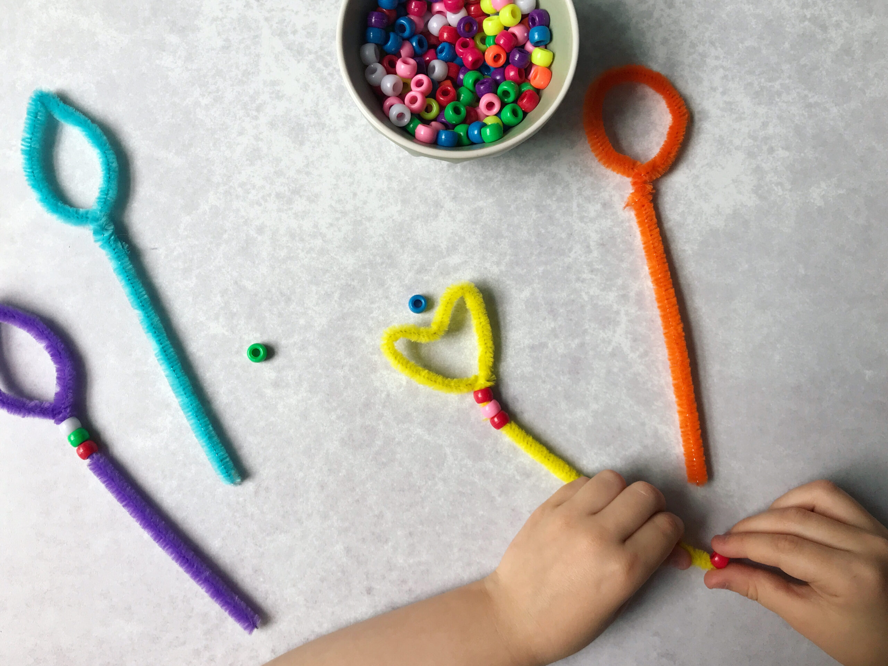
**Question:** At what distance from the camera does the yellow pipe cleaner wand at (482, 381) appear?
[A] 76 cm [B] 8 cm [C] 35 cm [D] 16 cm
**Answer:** [C] 35 cm

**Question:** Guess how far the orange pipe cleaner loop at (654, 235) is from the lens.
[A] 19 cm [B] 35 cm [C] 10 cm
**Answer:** [B] 35 cm

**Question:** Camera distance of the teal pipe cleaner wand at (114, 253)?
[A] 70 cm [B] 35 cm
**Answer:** [B] 35 cm

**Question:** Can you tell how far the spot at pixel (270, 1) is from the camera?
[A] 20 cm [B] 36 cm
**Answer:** [B] 36 cm

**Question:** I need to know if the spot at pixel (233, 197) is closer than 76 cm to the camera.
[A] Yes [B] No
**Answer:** [A] Yes

